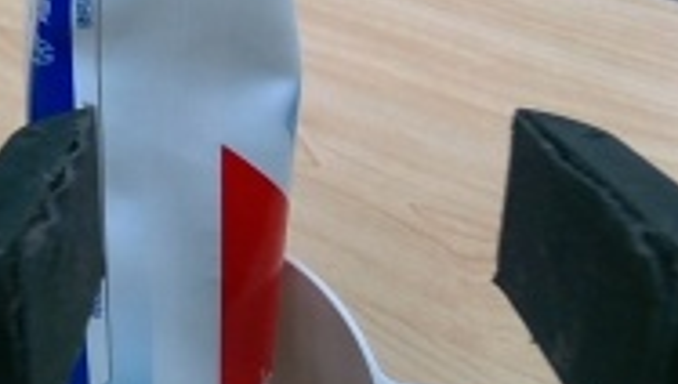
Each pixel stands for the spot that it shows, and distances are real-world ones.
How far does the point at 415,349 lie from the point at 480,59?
0.492 feet

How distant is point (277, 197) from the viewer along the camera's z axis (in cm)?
13.2

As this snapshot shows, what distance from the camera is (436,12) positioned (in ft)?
1.219

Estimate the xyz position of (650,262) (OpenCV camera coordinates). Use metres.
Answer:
(0.027, 0.006, 0.075)

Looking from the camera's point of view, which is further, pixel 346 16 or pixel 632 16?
pixel 632 16

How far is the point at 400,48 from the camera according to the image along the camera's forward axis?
35.1cm

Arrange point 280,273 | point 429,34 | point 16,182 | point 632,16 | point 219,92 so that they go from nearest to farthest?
point 16,182
point 219,92
point 280,273
point 429,34
point 632,16

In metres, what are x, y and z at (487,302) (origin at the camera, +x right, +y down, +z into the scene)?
(0.047, 0.035, 0.269)

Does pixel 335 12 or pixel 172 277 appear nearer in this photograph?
pixel 172 277

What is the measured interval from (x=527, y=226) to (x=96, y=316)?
0.069m

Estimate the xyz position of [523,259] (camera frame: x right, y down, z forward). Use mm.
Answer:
(22, 8, 100)

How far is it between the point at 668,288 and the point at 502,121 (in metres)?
0.259

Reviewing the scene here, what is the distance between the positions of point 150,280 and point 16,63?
0.741 feet

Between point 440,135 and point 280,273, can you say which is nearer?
point 280,273

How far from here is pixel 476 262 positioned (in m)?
0.280

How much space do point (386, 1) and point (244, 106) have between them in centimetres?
26.5

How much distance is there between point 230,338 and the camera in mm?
135

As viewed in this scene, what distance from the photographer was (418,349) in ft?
0.836

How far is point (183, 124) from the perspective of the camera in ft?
0.386

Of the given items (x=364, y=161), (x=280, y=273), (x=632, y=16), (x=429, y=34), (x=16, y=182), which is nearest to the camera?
(x=16, y=182)

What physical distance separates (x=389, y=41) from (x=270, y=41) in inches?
9.43

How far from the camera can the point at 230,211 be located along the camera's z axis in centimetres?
12.6

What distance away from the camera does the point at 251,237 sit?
5.15 inches
